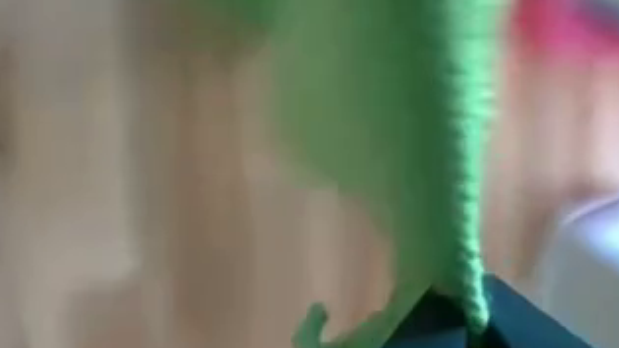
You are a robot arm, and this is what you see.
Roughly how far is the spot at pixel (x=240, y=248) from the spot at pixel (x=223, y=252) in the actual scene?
Approx. 0.9cm.
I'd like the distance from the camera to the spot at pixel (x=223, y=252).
Approx. 33.7cm.
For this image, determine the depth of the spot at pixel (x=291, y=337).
Approx. 35.3cm.
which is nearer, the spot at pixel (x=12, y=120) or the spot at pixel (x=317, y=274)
The spot at pixel (x=12, y=120).
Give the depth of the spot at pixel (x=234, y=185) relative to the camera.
Approx. 33.7cm.
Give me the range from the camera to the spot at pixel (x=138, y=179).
Approx. 32.2cm.
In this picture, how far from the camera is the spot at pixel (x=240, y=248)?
Approx. 34.0cm.
